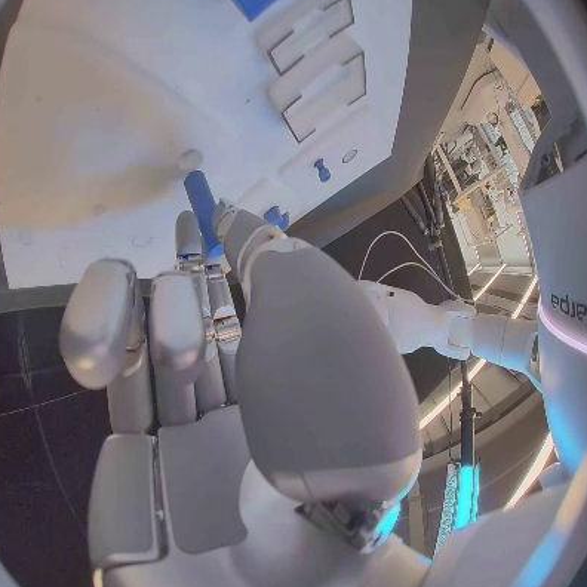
estimated depth of the surface at (237, 144) (centimetres) ... 14.1
distance camera to the board near (105, 107) (centimetres) ... 5.5
nearer item, the surface at (372, 169) vs the surface at (171, 196) ... surface at (171, 196)
camera depth of the surface at (417, 325) (centimetres) ... 37.3
the surface at (378, 190) distance to camera (centimetres) ... 44.3
more remote of the surface at (307, 200) and the surface at (227, 153) ... surface at (307, 200)
distance from the board near (105, 107) to the surface at (307, 200) (centimetres) ... 27.9
